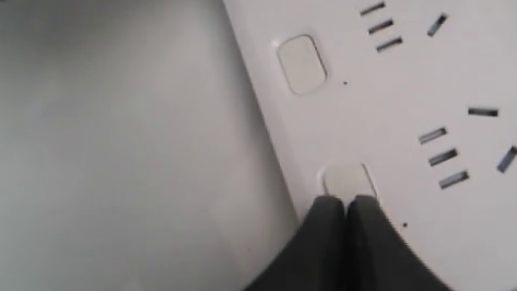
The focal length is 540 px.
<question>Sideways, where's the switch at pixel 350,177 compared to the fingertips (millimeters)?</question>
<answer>2 mm right</answer>
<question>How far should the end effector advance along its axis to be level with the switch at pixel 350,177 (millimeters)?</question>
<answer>Roughly 27 mm</answer>
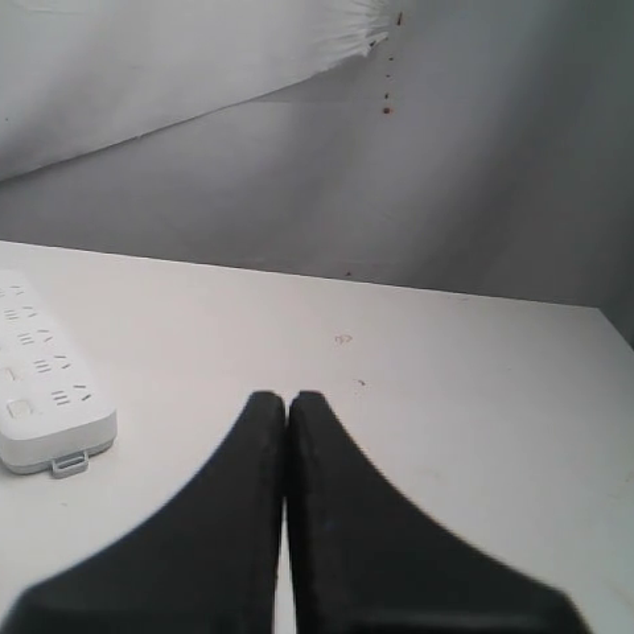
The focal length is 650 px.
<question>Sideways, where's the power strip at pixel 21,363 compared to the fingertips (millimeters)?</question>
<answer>176 mm left</answer>
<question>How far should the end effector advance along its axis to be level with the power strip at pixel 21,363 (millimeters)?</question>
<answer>Roughly 310 mm</answer>
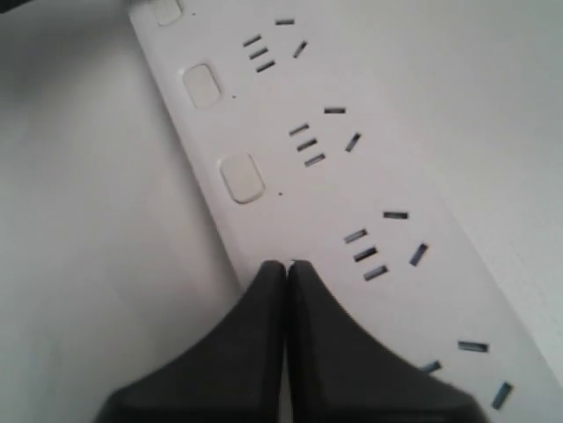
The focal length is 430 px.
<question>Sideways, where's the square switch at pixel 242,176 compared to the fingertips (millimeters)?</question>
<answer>15 mm left</answer>
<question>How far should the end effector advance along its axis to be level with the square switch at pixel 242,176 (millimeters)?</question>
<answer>Roughly 45 mm</answer>
